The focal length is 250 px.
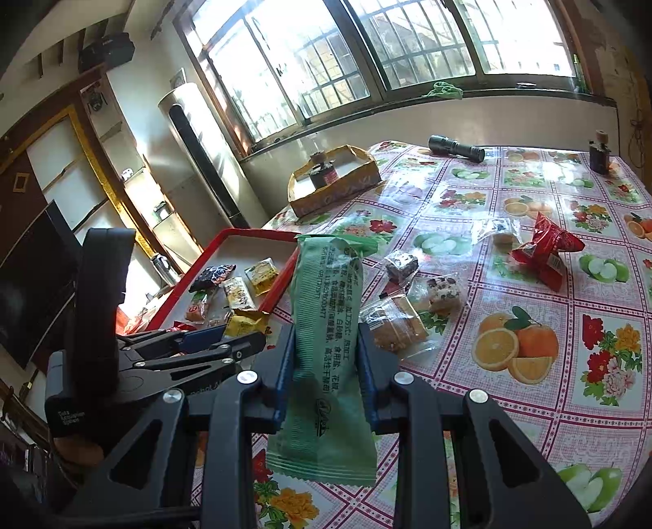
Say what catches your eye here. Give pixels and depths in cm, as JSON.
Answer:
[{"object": "long green packet", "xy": [326, 326], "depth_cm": 11.2}]

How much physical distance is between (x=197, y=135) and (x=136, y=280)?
1.28 m

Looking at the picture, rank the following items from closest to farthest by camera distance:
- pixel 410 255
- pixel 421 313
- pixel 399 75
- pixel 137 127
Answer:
pixel 421 313 < pixel 410 255 < pixel 399 75 < pixel 137 127

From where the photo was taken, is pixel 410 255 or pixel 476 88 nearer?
pixel 410 255

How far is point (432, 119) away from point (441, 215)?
101.1 centimetres

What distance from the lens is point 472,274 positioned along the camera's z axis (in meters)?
0.25

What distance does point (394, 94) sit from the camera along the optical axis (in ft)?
3.75

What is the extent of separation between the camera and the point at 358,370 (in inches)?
3.90

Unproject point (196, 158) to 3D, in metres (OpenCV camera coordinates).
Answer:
(-0.998, -0.867, 1.661)

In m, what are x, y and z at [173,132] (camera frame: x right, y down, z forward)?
(-1.190, -1.087, 1.520)

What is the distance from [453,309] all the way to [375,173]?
0.31m

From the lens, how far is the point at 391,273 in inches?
11.90

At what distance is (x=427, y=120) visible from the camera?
3.410 feet

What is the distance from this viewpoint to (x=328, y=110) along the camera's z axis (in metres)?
1.46

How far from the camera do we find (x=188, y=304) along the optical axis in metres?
0.37

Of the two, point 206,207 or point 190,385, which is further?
point 206,207

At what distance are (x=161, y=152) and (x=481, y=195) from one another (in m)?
2.21

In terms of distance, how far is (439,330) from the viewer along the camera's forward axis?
22.4cm
